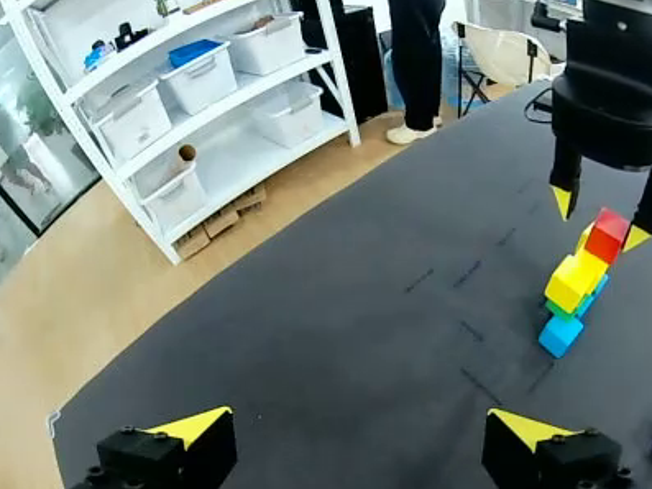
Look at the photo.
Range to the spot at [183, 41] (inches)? 54.3in.
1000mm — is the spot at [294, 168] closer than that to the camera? No.
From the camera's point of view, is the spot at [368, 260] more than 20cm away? Yes.
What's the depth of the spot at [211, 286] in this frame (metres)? 0.425m.
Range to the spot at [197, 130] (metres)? 1.748m.
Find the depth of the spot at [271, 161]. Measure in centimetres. 161.7cm.
